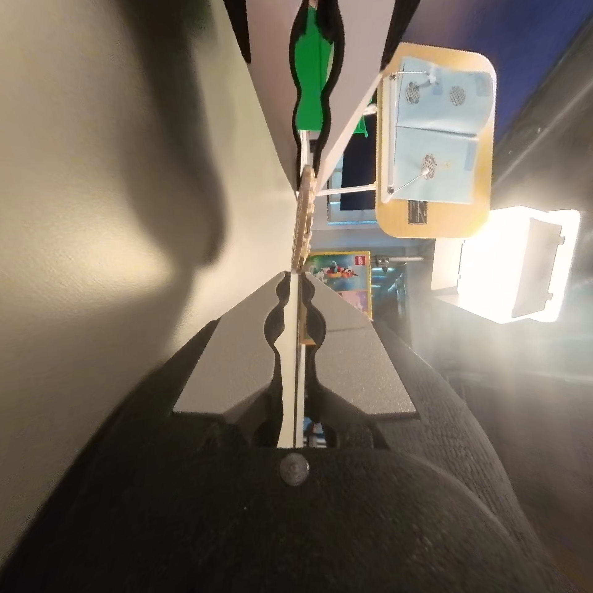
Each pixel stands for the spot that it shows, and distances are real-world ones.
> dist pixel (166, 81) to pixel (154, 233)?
Straight line: 5.8 cm.
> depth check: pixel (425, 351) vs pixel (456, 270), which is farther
Pixel (425, 351) is further.
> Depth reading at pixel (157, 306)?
Somewhere near 8.9 cm.
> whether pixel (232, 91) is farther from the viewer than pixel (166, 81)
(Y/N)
Y
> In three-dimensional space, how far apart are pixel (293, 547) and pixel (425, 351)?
Looks like 542.8 cm.
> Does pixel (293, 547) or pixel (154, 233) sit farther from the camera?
My answer is pixel (154, 233).
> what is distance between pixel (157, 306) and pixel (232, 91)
I get 14.9 cm.
